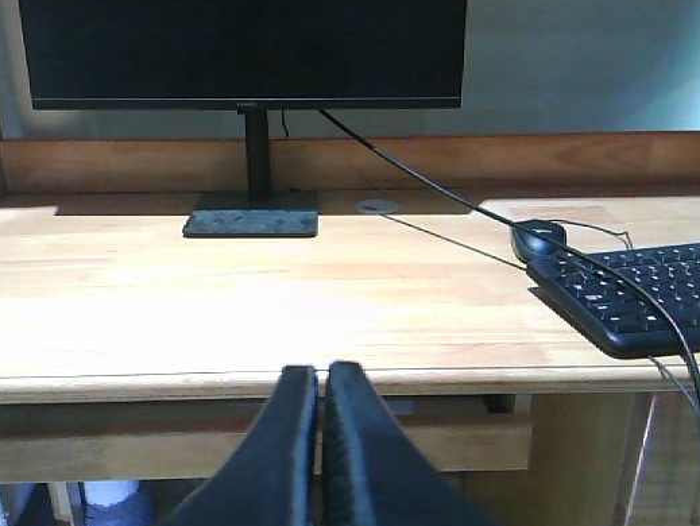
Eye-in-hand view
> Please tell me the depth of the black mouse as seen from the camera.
About 29.3 inches.
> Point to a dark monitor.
242,23
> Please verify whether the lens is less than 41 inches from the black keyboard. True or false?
True.
